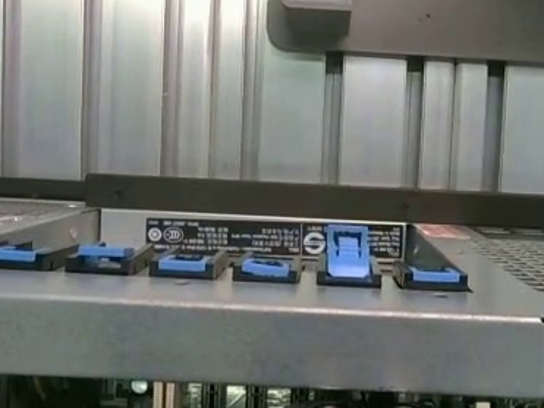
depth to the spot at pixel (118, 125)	290 mm
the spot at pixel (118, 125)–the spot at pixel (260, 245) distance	93 mm
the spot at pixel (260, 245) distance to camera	272 mm
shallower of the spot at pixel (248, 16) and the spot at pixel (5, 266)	the spot at pixel (5, 266)
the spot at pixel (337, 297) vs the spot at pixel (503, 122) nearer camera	the spot at pixel (337, 297)
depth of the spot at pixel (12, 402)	222 mm
